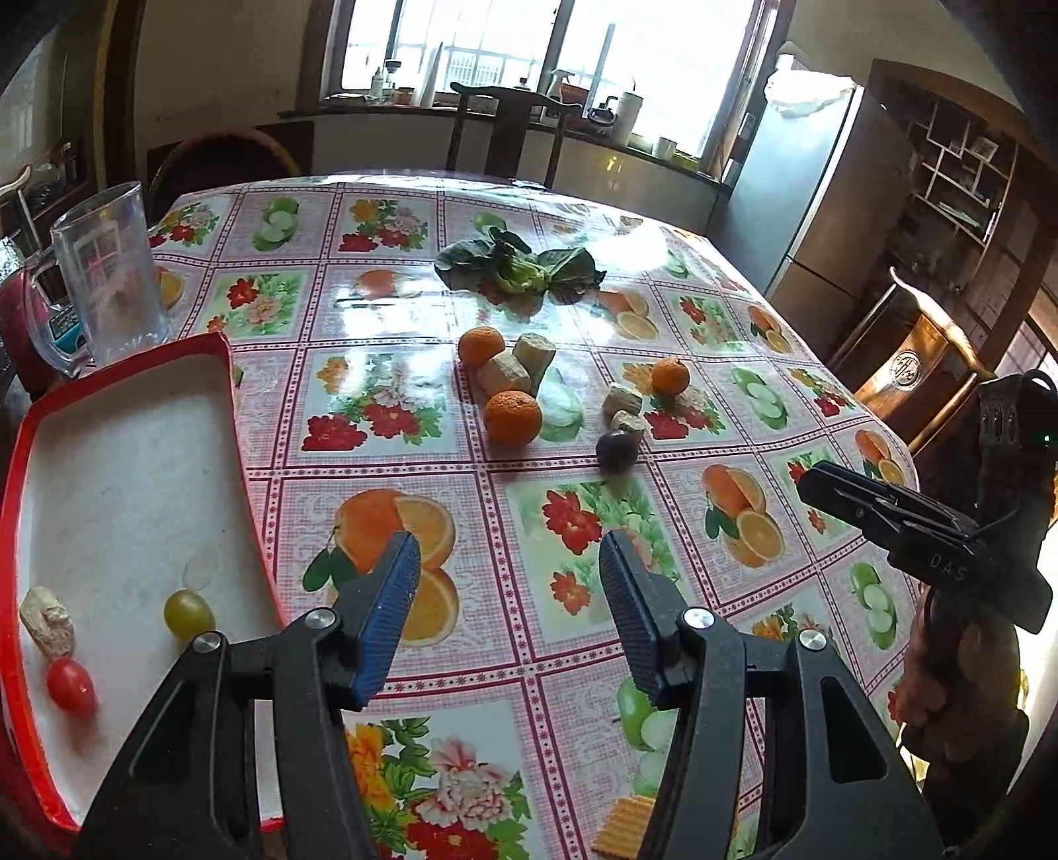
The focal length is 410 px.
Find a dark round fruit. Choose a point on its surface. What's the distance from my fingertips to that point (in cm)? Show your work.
Where the fingertips would meet: pixel (507, 540), depth ≈ 13.1 cm
Dark round fruit: pixel (615, 449), depth ≈ 26.1 cm
Forward = object depth - fingertip depth = 26.1 - 13.1 = 13.0 cm
Right of the fingertips ≈ 7.0 cm
Down from the fingertips ≈ -2.4 cm
Straight-line distance = √(forward² + right² + down²) = √(13.0² + 7.0² + (-2.4)²) = 15.0 cm
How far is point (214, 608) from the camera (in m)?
0.151
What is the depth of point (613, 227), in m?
0.525
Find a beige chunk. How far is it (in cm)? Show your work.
Position in the image: (501, 374)
Edge pixels: (484, 390), (523, 367)
Size in the image = √((523 - 484)² + (390 - 367)²) = 45 px
Actual size ≈ 3.2 cm
Depth = focal length × actual size / size in the image = 410 × 3.2 / 45 = 29.2 cm
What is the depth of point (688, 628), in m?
0.072
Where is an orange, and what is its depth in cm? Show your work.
Position in the image: (512, 413)
Edge pixels: (483, 418), (541, 418)
Size in the image = 541 - 483 = 58 px
Actual size ≈ 3.6 cm
Depth = focal length × actual size / size in the image = 410 × 3.6 / 58 = 25.4 cm
